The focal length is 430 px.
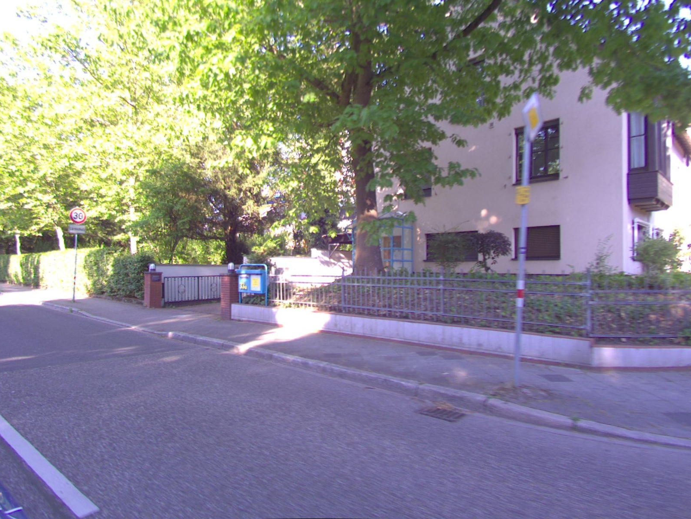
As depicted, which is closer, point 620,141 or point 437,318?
point 437,318

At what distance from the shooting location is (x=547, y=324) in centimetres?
649

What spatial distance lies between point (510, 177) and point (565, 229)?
7.86 feet

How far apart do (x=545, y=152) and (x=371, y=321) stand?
9.39 m

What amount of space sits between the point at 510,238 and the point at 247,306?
751 centimetres

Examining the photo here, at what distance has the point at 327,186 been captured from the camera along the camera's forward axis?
14003 millimetres

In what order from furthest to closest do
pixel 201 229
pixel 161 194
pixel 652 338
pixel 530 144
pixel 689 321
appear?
pixel 201 229
pixel 161 194
pixel 689 321
pixel 652 338
pixel 530 144

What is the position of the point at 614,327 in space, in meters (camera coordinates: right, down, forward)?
(3.91, 0.96, 6.53)

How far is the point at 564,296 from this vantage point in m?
7.79

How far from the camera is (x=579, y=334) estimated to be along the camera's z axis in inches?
236

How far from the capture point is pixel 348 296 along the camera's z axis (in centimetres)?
946

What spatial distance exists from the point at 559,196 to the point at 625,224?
1914 mm

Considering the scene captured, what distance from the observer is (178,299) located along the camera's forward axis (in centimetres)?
1528

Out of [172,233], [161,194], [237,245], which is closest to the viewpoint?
[172,233]

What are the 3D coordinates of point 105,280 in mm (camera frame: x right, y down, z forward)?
(-9832, 843, 17089)

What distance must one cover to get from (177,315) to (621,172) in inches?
516

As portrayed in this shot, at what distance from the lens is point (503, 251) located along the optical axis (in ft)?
40.7

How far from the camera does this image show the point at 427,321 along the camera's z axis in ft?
24.5

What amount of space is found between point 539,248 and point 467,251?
9.36 ft

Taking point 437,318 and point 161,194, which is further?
point 161,194

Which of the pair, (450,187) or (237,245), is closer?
(450,187)

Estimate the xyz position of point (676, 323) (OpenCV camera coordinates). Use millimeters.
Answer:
(4746, 898, 6513)

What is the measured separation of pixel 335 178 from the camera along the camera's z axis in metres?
14.4
